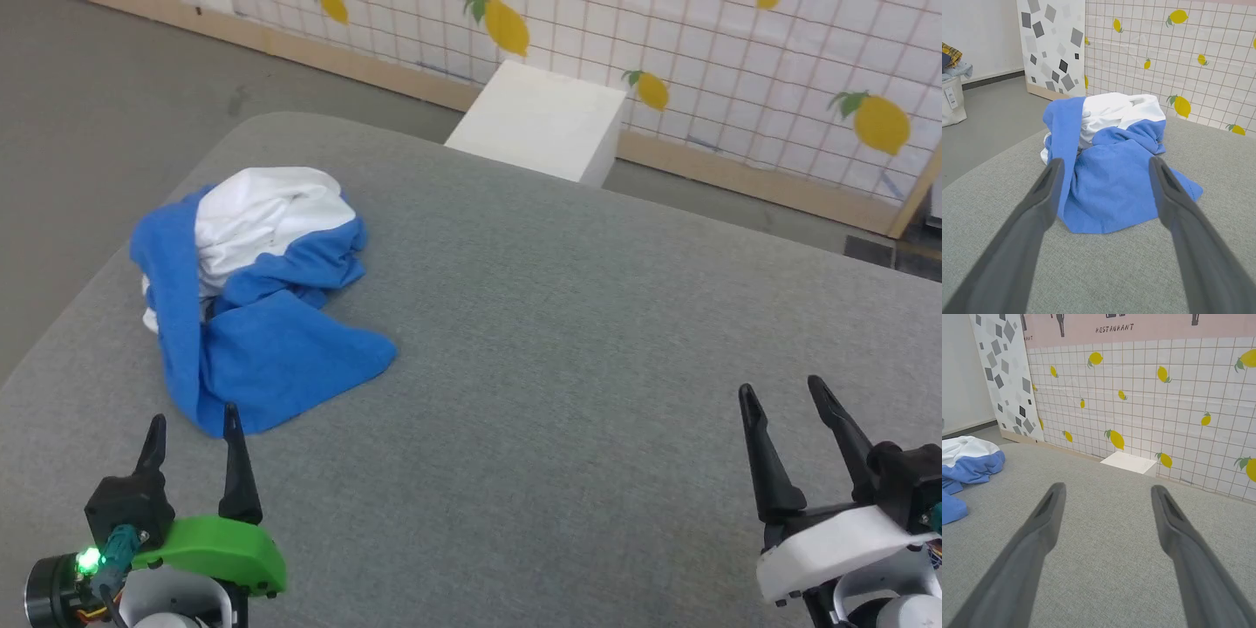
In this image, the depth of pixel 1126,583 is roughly 24.3 cm.
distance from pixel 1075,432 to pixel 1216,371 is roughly 74.9 cm
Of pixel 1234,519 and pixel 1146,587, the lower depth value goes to pixel 1146,587.
